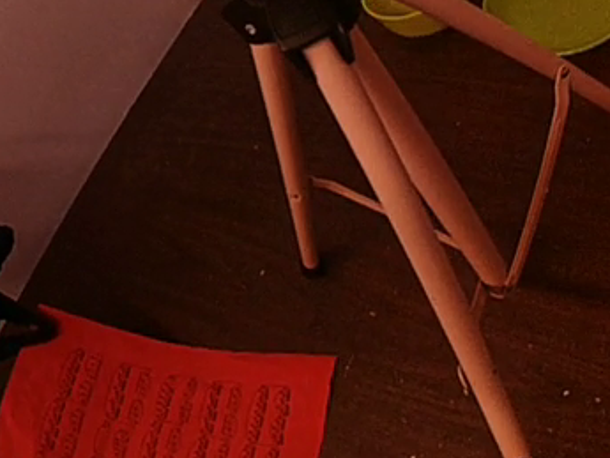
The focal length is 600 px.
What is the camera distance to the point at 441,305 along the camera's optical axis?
226mm

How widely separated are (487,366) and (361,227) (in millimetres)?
269

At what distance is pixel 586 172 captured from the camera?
41.2 centimetres

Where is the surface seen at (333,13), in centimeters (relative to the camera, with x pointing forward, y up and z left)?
(18.2, 6.8, -1.0)

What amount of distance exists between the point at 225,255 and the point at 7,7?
463 mm

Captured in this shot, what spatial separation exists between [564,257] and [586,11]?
23.1 centimetres

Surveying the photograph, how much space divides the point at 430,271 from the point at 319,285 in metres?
0.279

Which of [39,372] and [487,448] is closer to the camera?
[487,448]

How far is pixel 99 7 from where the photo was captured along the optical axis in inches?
31.12

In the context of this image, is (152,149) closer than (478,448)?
No

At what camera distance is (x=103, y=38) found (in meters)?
0.805

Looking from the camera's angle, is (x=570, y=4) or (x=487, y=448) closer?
(x=487, y=448)

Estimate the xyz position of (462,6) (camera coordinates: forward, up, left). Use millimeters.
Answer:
(236, 93, -68)

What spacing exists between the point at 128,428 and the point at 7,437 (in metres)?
0.132

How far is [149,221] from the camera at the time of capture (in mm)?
658

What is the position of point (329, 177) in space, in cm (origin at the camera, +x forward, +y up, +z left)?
(54.6, 4.7, -2.3)

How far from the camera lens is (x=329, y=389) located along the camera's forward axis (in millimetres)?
442

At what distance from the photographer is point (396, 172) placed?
20.3cm

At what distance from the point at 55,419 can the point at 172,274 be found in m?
0.187

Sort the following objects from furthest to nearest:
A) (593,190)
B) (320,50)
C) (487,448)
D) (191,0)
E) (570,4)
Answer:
1. (191,0)
2. (570,4)
3. (593,190)
4. (487,448)
5. (320,50)

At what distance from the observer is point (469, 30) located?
24.8 cm

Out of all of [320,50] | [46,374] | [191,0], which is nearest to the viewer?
[320,50]

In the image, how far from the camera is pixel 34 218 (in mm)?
784
